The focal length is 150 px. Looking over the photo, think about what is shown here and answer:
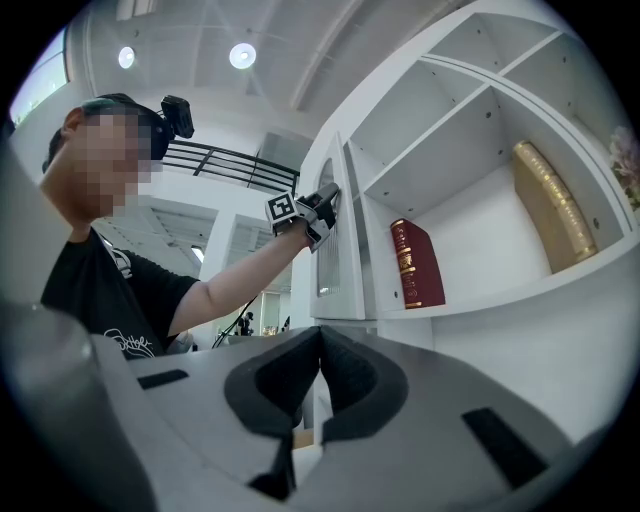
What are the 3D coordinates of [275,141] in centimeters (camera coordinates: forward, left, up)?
(288.9, 100.0, 255.8)

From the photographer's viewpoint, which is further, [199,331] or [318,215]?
[199,331]

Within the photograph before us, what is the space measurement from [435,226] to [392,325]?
13.51 inches

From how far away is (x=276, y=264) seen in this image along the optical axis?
33.5 cm

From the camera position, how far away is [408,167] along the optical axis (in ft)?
0.971

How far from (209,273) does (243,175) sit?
1.687 metres

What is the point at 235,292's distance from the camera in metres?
0.302

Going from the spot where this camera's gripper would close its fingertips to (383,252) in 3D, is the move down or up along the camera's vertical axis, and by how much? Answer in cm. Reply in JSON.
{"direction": "up", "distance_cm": 5.6}

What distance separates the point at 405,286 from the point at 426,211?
28.9 cm

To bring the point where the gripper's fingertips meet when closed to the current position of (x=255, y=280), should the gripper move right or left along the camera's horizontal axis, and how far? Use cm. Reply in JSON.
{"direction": "left", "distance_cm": 13.6}

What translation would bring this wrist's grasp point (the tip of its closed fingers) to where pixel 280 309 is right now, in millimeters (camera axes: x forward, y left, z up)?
(5834, 1613, -2255)

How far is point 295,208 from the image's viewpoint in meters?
0.321

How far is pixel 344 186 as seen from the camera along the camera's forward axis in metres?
0.359

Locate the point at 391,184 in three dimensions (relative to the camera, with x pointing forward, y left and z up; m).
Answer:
(0.348, -0.186, 0.180)

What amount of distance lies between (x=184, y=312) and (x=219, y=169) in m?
2.574

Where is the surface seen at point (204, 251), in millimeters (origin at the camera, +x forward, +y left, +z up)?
(2598, 2307, 49)

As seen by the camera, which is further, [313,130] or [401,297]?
[313,130]

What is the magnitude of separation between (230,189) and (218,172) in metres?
0.621

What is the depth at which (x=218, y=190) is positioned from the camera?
1623mm

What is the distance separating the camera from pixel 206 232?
2.433m

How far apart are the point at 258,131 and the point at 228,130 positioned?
26.02 inches

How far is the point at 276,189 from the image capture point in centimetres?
227.3

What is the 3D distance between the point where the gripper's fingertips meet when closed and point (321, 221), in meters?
0.277

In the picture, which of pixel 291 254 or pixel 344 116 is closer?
pixel 291 254

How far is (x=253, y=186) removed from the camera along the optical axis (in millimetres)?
2122

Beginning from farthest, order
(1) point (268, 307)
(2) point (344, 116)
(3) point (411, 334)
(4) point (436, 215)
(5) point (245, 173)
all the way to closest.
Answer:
(1) point (268, 307)
(5) point (245, 173)
(2) point (344, 116)
(4) point (436, 215)
(3) point (411, 334)

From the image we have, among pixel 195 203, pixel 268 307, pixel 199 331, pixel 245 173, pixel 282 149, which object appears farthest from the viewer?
pixel 268 307
